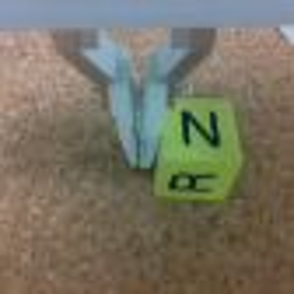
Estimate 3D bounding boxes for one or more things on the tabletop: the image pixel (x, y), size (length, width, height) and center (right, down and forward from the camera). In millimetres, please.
yellow letter cube: [201, 145], [38, 37, 33], [24, 2, 175] mm

